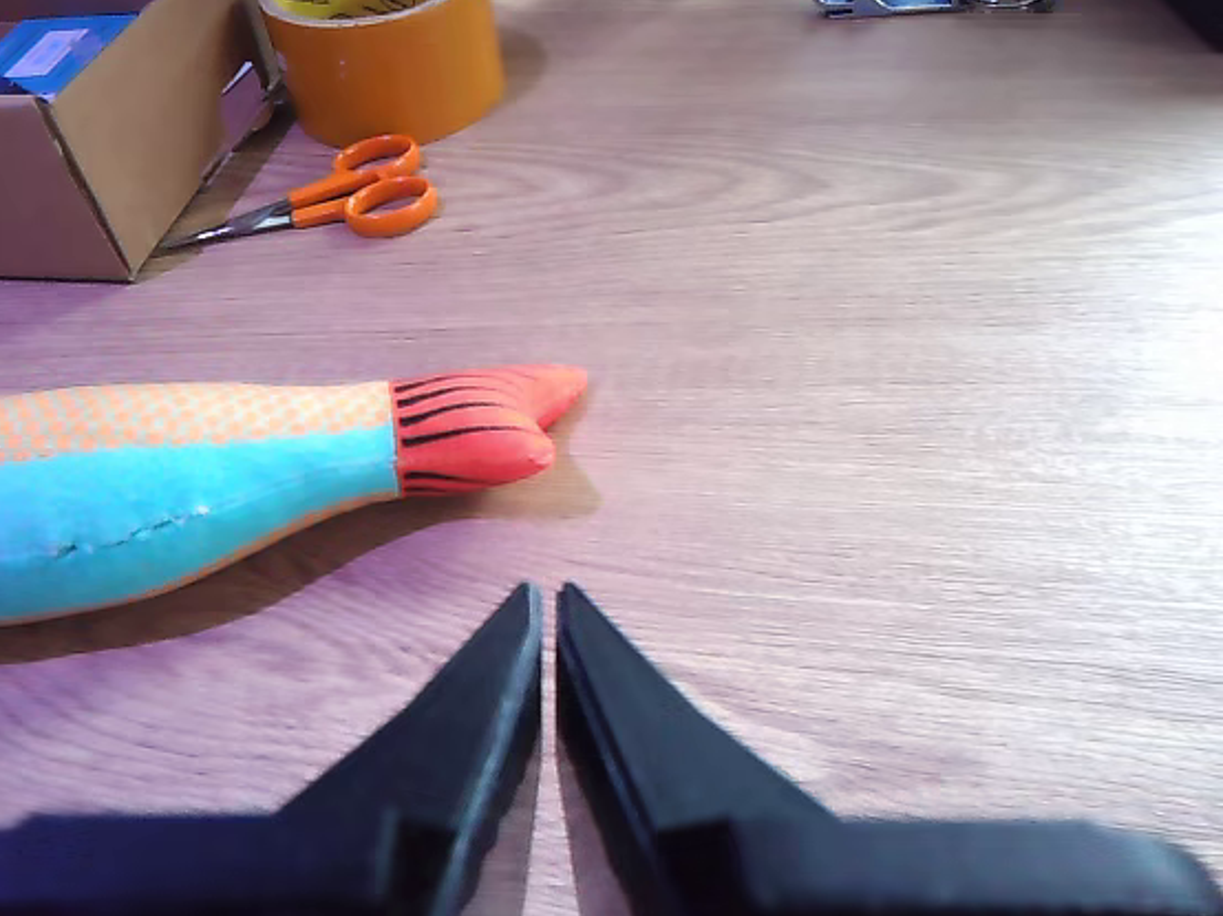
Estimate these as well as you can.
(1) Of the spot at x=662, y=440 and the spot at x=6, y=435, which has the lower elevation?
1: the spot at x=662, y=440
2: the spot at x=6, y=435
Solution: 1
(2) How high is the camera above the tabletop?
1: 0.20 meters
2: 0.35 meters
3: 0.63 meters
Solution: 1
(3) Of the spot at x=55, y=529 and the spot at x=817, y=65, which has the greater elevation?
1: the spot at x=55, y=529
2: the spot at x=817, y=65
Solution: 1
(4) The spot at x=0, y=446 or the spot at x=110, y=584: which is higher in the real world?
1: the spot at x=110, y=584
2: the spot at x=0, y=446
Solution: 2
